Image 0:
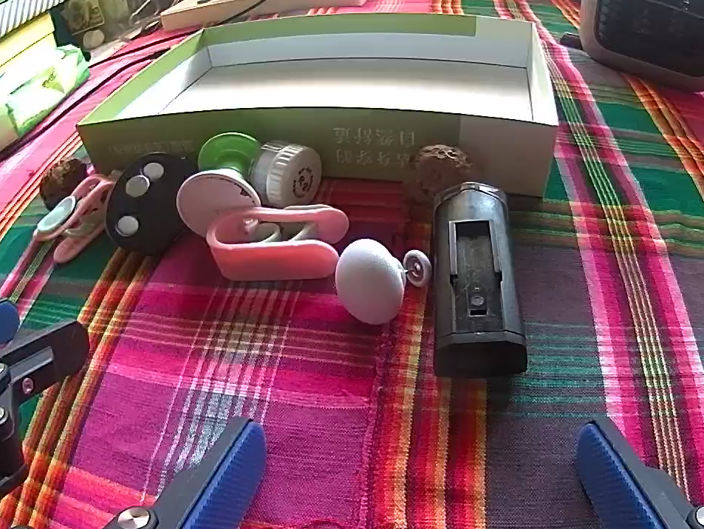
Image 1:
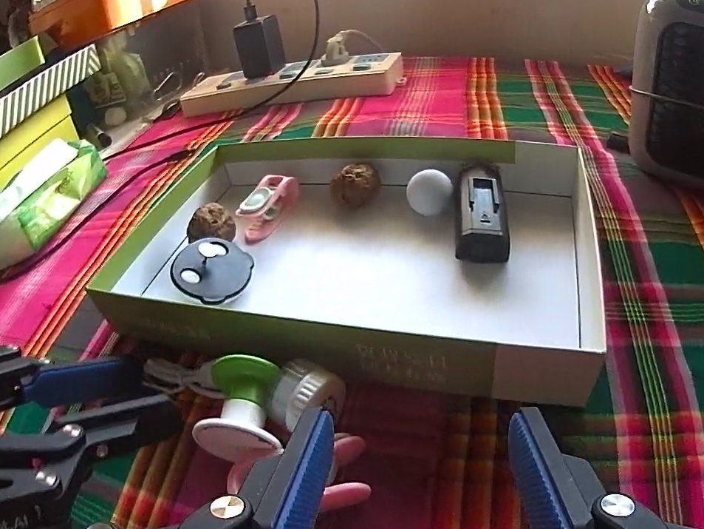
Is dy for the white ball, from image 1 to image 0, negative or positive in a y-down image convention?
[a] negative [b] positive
b
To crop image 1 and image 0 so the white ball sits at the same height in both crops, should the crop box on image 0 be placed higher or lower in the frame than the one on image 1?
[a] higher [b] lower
b
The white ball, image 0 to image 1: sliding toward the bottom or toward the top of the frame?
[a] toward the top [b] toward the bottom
a
